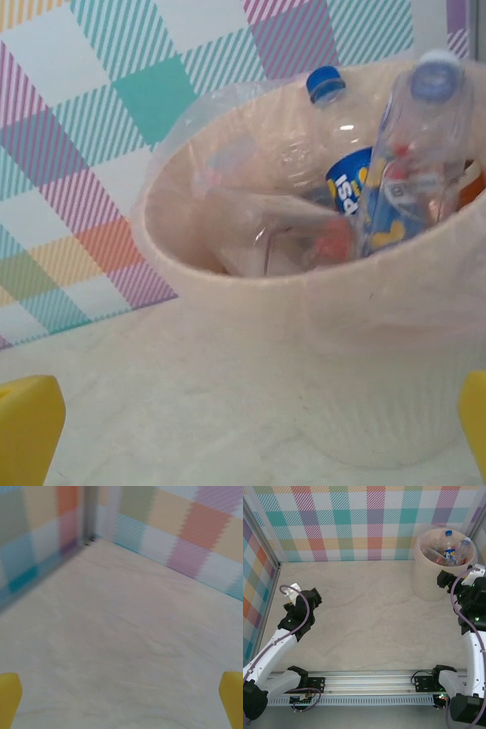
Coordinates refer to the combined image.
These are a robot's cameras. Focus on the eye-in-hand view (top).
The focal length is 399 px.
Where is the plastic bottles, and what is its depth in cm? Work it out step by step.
Pixel: (380, 202)
Opposite edges: (375, 145), (465, 172)
Apparent size = sqrt((465 - 375)**2 + (172 - 145)**2) = 94 px
Physical size ~ 6.7 cm
Depth = focal length * physical size / apparent size = 399 * 6.7 / 94 = 28.4 cm
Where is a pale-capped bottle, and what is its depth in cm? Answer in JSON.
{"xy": [418, 132], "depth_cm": 28.7}
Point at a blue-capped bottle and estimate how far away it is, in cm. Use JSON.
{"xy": [334, 142], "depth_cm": 36.7}
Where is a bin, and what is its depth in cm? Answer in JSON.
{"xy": [390, 334], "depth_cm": 19.7}
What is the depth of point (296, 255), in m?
0.251
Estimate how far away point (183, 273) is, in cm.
22.1
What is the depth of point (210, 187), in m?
0.358
